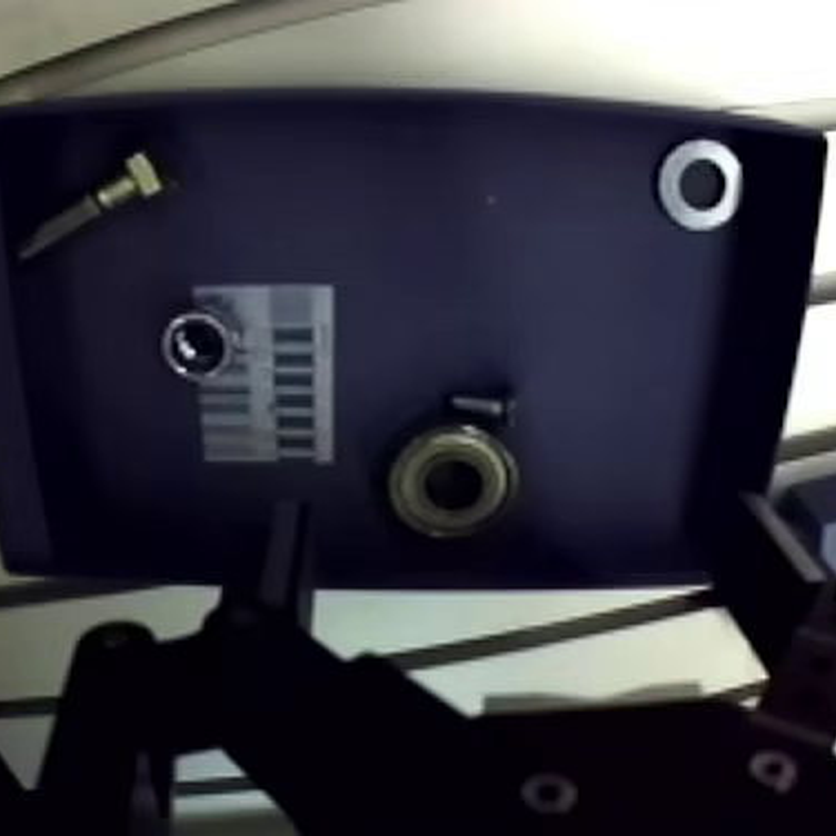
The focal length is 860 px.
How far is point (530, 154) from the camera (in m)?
0.199
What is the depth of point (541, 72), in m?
0.194
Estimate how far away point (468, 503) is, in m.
0.231
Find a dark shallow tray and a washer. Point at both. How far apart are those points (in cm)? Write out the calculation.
Dark shallow tray: pixel (459, 205), depth ≈ 20.5 cm
Washer: pixel (692, 152), depth ≈ 19.4 cm
Difference across the image ≈ 6.0 cm
Depth difference = 20.5 − 19.4 = 1.1 cm
Total distance = √(difference across the image² + depth difference²) = √(6.0² + 1.1²) = 6.1 cm
